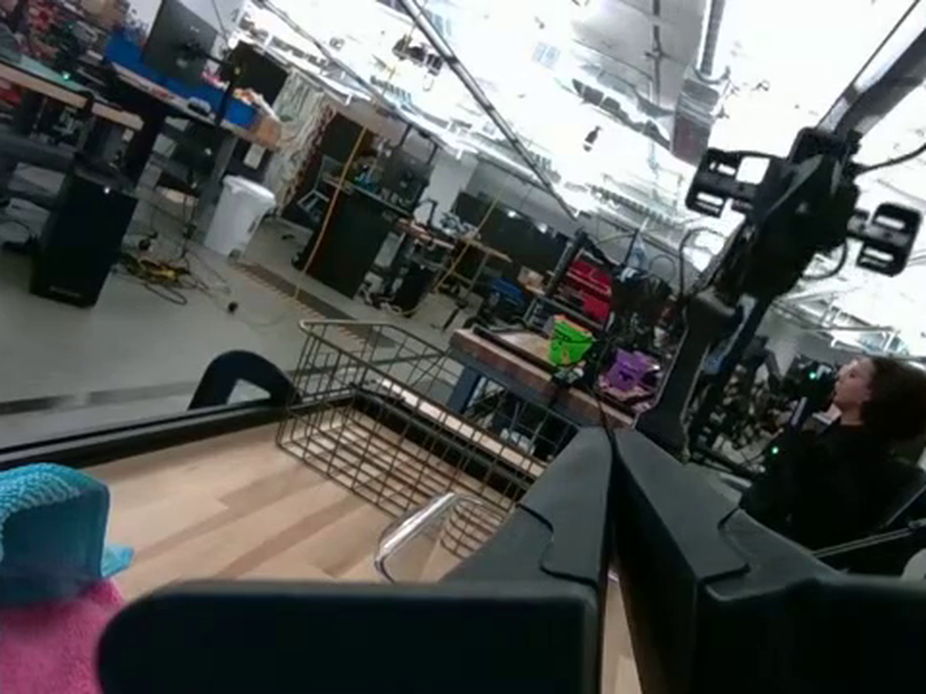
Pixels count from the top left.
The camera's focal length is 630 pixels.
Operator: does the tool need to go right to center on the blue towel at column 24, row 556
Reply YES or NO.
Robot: NO
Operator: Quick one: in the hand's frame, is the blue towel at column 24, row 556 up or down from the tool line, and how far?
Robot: down by 4.5 inches
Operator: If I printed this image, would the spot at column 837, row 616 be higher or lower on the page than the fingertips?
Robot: lower
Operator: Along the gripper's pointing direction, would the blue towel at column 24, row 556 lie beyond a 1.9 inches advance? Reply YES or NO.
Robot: YES
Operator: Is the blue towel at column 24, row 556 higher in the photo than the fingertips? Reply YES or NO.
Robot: NO
